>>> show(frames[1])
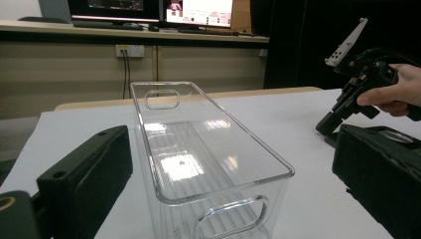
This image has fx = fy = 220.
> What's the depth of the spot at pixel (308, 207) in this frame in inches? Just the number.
9
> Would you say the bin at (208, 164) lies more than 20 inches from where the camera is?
No.
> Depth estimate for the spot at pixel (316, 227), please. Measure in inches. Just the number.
8
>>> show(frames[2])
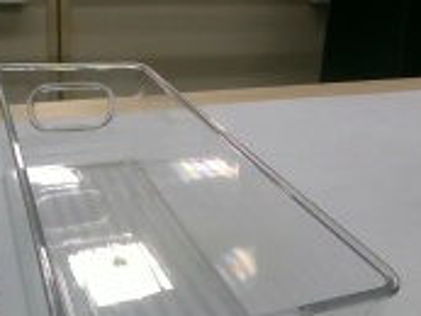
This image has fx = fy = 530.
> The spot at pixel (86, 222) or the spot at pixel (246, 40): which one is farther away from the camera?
spot at pixel (246, 40)
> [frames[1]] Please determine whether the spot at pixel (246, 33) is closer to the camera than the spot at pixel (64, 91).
No.
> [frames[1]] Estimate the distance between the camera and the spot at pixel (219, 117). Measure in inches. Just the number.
10
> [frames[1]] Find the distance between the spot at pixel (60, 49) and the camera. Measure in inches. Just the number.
48
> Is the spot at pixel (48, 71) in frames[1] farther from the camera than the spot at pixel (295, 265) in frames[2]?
Yes.
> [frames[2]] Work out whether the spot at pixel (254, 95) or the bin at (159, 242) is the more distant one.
spot at pixel (254, 95)
